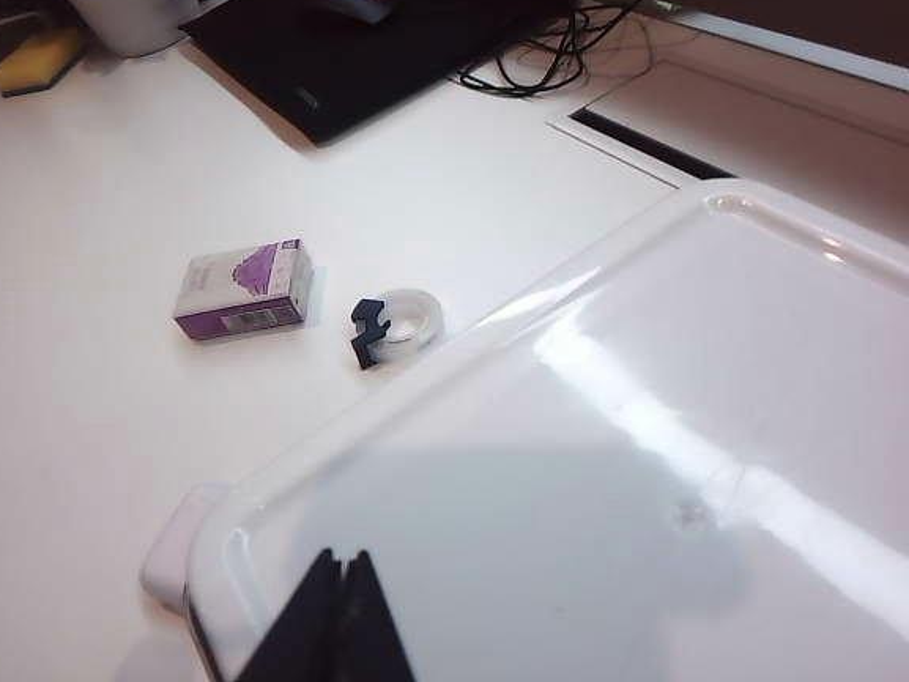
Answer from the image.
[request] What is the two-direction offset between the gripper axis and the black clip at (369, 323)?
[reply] left 0.8 inches / down 5.3 inches
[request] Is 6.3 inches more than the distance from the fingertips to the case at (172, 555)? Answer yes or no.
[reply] no
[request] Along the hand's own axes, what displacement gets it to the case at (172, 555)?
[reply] left 3.9 inches / down 6.9 inches / forward 5.7 inches
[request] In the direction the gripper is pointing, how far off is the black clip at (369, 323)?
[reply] 10.5 inches
